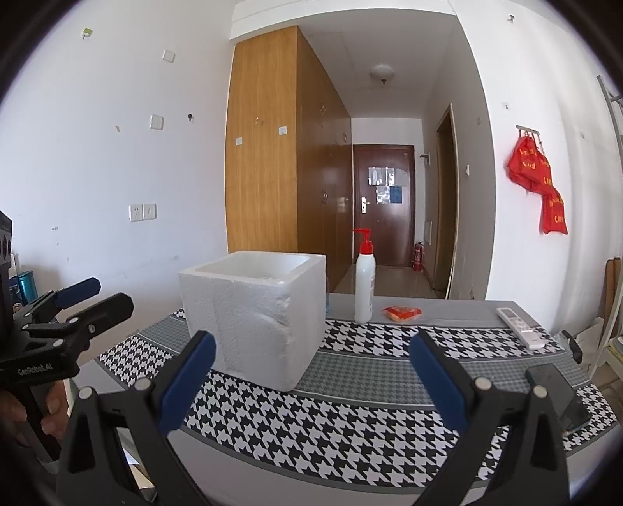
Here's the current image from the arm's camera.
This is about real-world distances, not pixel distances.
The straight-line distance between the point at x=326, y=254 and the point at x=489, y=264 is 152.2 centimetres.
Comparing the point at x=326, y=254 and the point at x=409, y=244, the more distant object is the point at x=409, y=244.
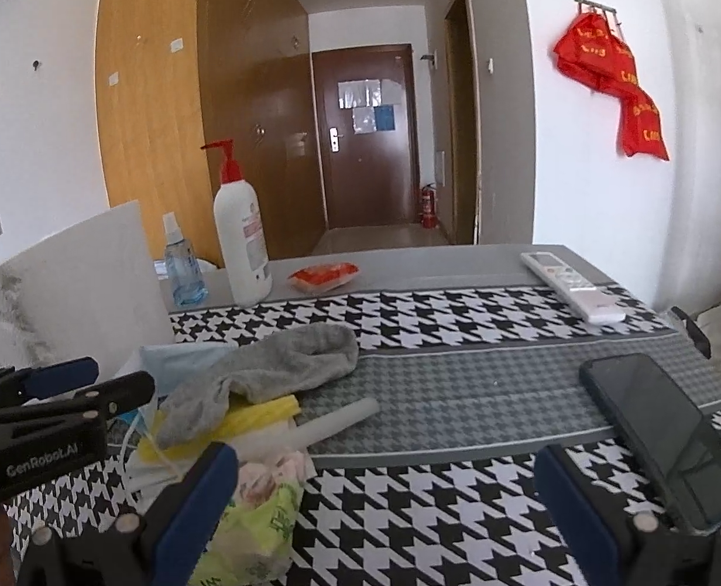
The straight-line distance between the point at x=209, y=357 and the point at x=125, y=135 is 157.9 centimetres.
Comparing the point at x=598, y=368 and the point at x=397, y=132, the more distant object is the point at x=397, y=132.
